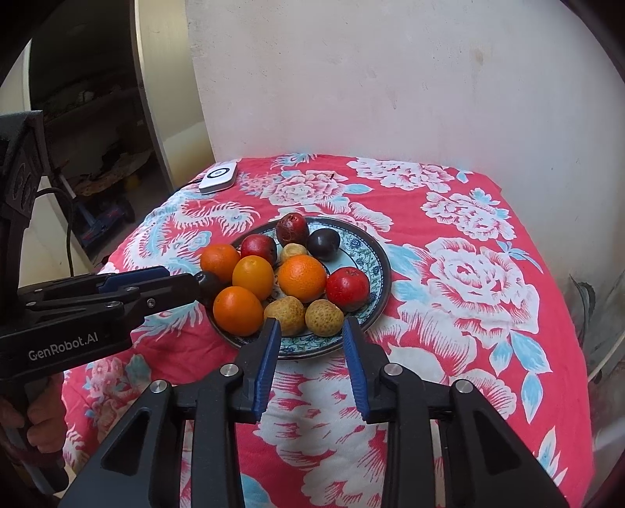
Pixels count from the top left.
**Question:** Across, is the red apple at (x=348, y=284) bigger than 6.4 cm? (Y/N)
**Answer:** N

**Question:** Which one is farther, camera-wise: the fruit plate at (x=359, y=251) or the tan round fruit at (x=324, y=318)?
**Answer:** The fruit plate

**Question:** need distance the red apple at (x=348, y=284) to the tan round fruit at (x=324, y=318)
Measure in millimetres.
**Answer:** 26 mm

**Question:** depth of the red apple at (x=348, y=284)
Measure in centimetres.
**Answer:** 14.8 cm

